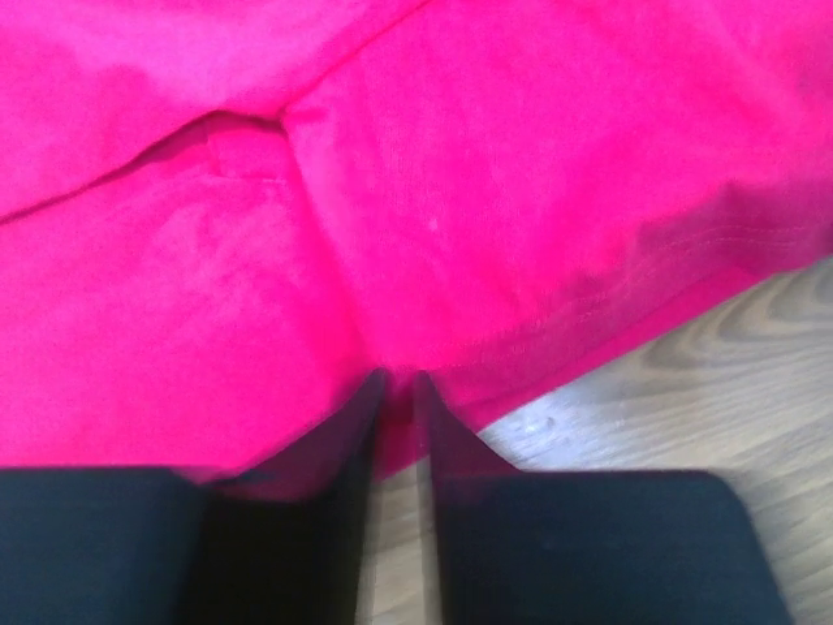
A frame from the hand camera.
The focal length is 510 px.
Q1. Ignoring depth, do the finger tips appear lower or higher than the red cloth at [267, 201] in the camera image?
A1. lower

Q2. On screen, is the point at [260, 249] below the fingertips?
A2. no

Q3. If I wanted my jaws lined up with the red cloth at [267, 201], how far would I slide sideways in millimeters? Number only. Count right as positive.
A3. -40

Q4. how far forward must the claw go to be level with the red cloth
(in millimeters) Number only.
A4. 45

